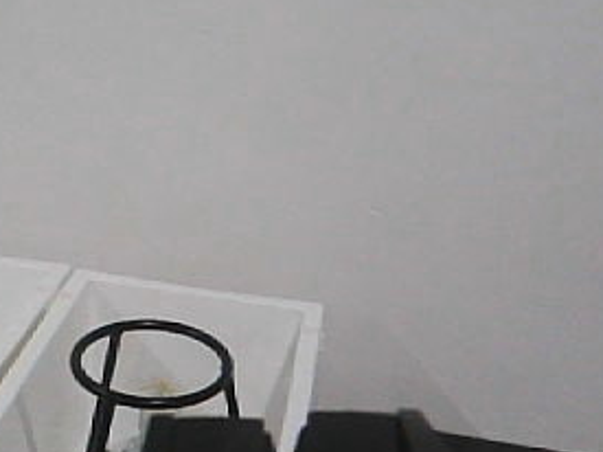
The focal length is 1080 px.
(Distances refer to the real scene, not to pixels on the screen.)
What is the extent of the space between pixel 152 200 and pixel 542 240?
0.255m

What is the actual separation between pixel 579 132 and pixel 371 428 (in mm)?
588

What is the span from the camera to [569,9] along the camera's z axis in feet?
2.113

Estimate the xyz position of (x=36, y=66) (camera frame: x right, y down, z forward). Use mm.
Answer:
(-170, -102, 689)

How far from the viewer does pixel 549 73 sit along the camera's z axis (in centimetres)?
65.9

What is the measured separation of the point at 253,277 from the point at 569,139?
0.224m

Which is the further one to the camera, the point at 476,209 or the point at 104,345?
the point at 476,209

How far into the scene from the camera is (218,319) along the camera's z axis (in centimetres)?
66.2

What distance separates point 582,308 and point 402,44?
0.211 m

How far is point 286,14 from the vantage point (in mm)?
661

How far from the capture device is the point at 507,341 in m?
0.728

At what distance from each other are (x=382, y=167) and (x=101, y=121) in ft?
0.603

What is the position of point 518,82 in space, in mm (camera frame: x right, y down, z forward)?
(132, -88, 663)

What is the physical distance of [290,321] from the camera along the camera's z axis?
660 mm

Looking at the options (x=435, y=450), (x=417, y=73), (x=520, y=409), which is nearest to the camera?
(x=435, y=450)

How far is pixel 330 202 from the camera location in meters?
0.704

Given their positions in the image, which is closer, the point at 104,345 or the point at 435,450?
the point at 435,450

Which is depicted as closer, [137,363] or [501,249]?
[137,363]

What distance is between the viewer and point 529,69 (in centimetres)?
65.9

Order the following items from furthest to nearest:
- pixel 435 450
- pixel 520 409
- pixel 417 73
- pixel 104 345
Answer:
1. pixel 520 409
2. pixel 417 73
3. pixel 104 345
4. pixel 435 450

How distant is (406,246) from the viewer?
0.710 m

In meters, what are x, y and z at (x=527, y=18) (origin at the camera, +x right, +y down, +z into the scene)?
(0.134, -0.124, 0.648)

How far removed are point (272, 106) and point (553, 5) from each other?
18.1 cm
